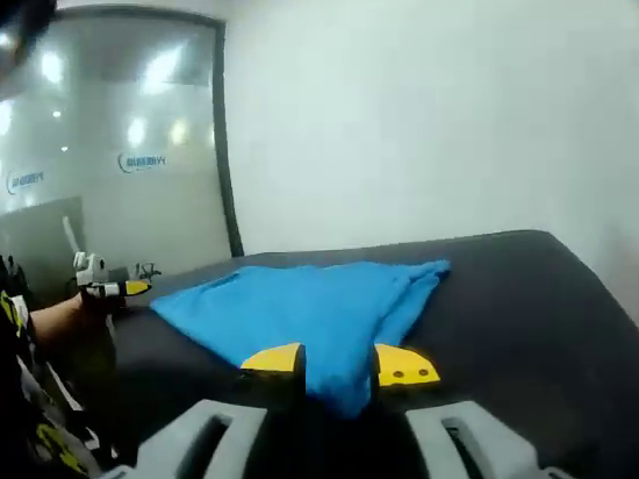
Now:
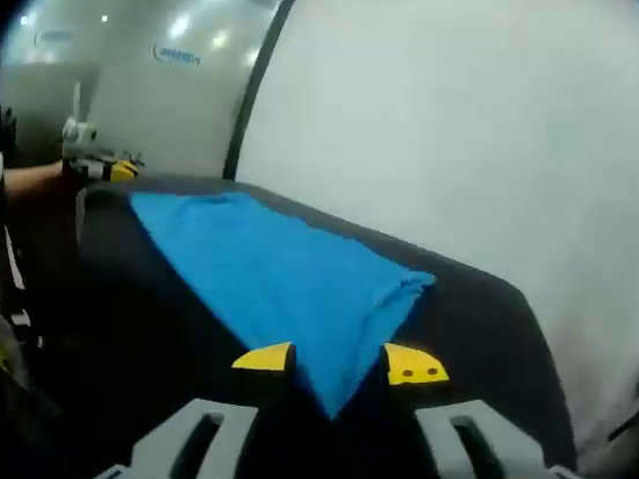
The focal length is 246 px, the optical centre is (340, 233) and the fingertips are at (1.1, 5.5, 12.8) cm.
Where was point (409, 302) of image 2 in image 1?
[424, 295]
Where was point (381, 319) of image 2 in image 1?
[395, 319]
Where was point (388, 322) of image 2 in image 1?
[402, 320]
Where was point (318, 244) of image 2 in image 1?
[325, 278]
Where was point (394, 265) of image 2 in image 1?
[402, 267]
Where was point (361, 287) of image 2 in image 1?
[368, 298]
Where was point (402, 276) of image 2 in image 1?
[411, 273]
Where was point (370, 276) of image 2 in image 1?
[376, 285]
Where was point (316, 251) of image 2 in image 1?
[323, 284]
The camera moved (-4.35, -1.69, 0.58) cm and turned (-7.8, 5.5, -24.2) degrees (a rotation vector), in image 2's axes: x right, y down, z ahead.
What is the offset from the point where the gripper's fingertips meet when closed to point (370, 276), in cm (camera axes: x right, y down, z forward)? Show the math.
In image 1: (376, 285)
Lens distortion: small
Corrected for the turn = (376, 285) rotated by (7.8, -5.5, 24.2) degrees = (335, 257)
Disparity in x = 335 − 370 = -35 px
Pixels from centre = 335 − 340 = -5 px
Depth = (focal length × move right − pixels from centre × move ahead) ÷ disparity = (246 × (-4.35) − (-5) × 0.58) ÷ (-35) = (-1070.1 − (-2.9)) ÷ (-35) = -1067.2 ÷ (-35) = 30.5 cm
Right of the camera = (x − centre x) × depth ÷ focal length = (370 − 340) × 30.5 ÷ 246 = 3.7 cm
Down from the camera = (y − centre y) × depth ÷ focal length = (276 − 233) × 30.5 ÷ 246 = 5.3 cm
From the fingertips = (right, down, depth) − fingertips = (3.7, 5.3, 30.5) − (1.1, 5.5, 12.8) = (2.6, -0.2, 17.7) cm
Is that point where the fingertips would close? no
